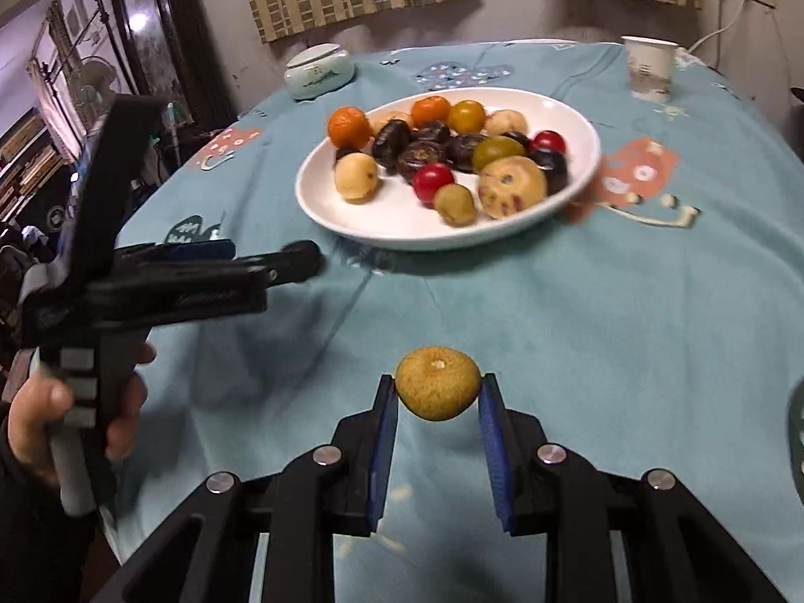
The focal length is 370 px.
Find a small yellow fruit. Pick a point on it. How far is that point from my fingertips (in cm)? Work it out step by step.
Where the fingertips would meet: pixel (443, 394), depth: about 12.9 cm
Small yellow fruit: pixel (437, 391), depth: about 10.7 cm
Forward = object depth - fingertip depth = 10.7 - 12.9 = -2.2 cm
Right of the fingertips: about -0.2 cm
Down from the fingertips: about -0.7 cm
Distance = sqrt(forward^2 + right^2 + down^2) = sqrt((-2.2)^2 + (-0.2)^2 + (-0.7)^2) = 2.3 cm
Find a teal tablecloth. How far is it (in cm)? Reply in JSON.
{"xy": [653, 321], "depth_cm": 17.6}
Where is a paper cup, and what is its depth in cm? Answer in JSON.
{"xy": [651, 67], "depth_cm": 32.4}
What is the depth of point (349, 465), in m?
0.08
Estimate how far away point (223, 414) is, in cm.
18.6
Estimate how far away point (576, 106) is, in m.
0.37
